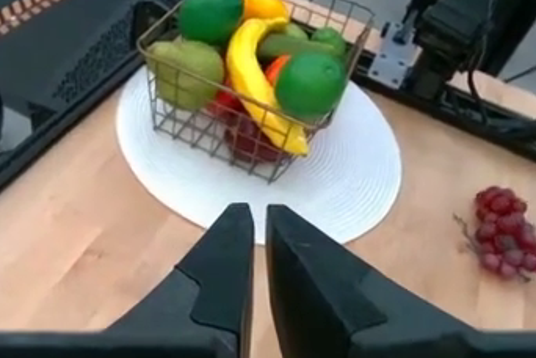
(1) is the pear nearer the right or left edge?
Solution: left
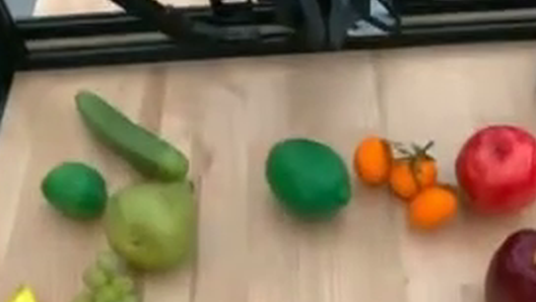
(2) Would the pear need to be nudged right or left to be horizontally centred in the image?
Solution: right
